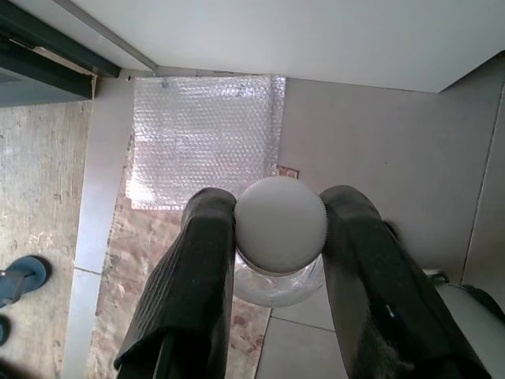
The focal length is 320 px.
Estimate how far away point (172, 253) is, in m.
0.072
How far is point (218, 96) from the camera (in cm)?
66.6
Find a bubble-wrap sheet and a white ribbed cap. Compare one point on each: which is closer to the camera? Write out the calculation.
Bubble-wrap sheet: at (207, 132), depth ≈ 67.3 cm
White ribbed cap: at (279, 215), depth ≈ 8.6 cm
Depths: 8.6 < 67.3
Answer: white ribbed cap
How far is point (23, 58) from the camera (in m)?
0.546
